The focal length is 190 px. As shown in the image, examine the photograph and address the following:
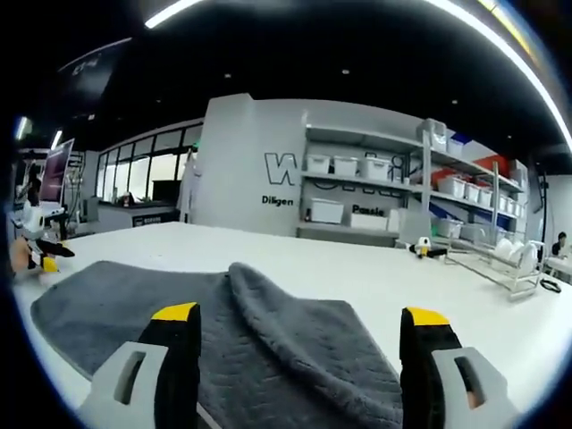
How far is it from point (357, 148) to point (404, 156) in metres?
0.76

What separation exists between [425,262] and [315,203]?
1.65m

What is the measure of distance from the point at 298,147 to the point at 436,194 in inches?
78.23

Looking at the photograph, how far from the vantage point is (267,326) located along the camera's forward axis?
0.726 ft

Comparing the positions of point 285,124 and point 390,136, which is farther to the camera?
point 285,124

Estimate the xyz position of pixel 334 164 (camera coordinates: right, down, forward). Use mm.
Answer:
(431, -691, 2095)

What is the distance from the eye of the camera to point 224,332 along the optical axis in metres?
0.21

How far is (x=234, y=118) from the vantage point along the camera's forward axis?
8.227ft

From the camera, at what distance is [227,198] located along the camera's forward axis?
2.67 m

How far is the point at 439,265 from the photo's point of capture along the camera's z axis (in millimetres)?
608

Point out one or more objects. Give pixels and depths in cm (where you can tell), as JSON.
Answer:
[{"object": "raised fold ridge", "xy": [268, 295], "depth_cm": 30.5}, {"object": "wire rack", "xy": [496, 259]}]

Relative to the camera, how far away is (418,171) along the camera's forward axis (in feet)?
7.81

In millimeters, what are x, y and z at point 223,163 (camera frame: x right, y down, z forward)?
(-1119, -913, 2600)

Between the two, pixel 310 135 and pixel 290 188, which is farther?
pixel 290 188

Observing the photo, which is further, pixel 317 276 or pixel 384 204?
pixel 384 204

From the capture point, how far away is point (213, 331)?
211 mm

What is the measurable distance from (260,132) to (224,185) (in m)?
0.96

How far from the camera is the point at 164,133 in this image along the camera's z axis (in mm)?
3233
